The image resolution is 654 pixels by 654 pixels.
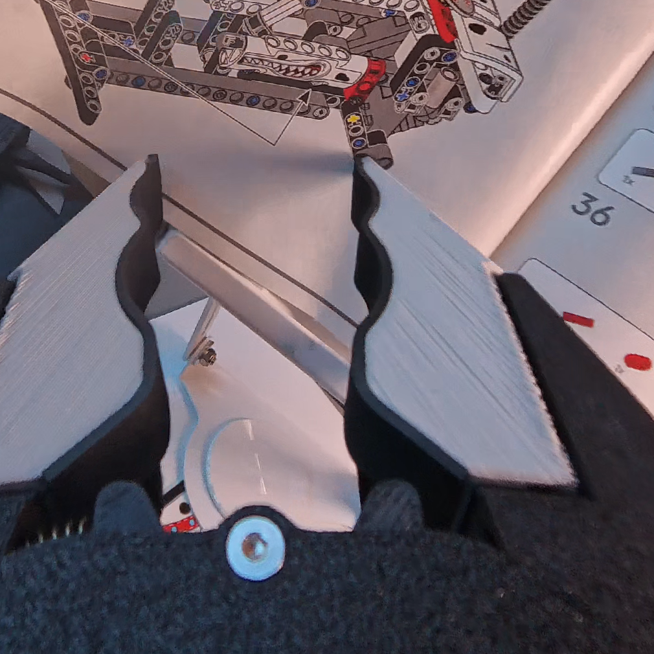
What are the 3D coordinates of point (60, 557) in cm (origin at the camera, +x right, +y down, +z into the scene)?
(-2.7, 2.1, 5.4)

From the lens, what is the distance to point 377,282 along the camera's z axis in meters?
0.103

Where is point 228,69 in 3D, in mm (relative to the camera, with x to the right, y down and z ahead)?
(-30, -78, 141)

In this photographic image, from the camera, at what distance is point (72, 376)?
0.073 meters

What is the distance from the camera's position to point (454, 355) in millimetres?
83

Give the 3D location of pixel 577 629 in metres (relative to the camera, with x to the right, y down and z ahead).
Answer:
(0.021, 0.025, 0.057)

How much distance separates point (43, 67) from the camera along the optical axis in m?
0.134

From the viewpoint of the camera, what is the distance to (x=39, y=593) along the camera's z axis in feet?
0.170

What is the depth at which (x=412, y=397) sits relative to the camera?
0.077 meters

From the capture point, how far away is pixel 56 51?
0.133m

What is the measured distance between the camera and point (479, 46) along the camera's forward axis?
14.1cm

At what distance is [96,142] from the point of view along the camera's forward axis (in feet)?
0.482
